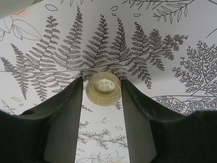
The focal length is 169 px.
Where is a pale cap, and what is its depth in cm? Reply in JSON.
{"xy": [103, 89], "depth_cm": 15.3}
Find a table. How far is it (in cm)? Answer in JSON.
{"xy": [188, 22], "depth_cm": 12.0}
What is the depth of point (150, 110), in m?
0.078
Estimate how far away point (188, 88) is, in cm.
14.6
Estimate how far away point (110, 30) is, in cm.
12.8
